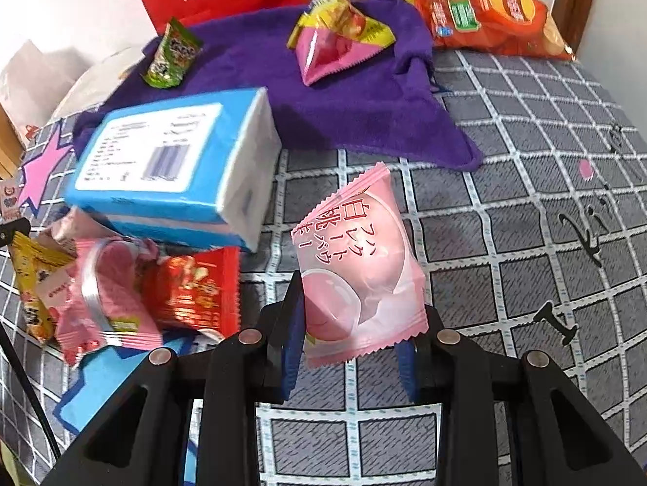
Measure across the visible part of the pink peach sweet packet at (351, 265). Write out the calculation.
Actual size ≈ 3.7 cm
Endpoints: (303, 282), (410, 246)
Size in the image = √((410 - 303)² + (282 - 246)²) = 113 px
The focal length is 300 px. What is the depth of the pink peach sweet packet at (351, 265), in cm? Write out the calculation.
Distance = focal length · actual size / size in the image = 300 · 3.7 / 113 = 9.8 cm
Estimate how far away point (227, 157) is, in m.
0.14
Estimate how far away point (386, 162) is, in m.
0.21
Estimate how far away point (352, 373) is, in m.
0.13
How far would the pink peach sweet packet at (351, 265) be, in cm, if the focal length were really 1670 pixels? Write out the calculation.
Distance = focal length · actual size / size in the image = 1670 · 3.7 / 113 = 54.7 cm
